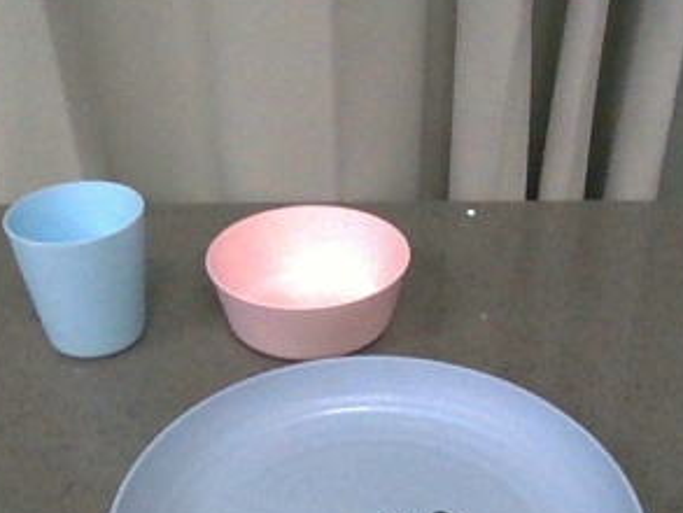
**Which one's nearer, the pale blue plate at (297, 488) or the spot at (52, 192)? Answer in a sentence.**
Measured from the camera, the closer of the pale blue plate at (297, 488) and the spot at (52, 192) is the pale blue plate at (297, 488).

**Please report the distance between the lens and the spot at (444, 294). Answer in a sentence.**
The camera depth at the spot at (444, 294) is 58.5 cm.

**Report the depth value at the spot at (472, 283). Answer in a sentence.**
From the viewpoint of this photo, the spot at (472, 283) is 59.6 cm away.

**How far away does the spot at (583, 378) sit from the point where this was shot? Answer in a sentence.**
Looking through the camera, the spot at (583, 378) is about 50.4 cm away.

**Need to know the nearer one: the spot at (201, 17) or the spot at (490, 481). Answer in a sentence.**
Looking at the spot at (201, 17) and the spot at (490, 481), the camera sits closer to the spot at (490, 481).

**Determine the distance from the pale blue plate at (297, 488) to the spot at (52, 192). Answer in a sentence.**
Measured point to point, the pale blue plate at (297, 488) and the spot at (52, 192) are 23.7 cm apart.

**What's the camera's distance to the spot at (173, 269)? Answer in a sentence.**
By my estimate, the spot at (173, 269) is 61.4 cm from the camera.

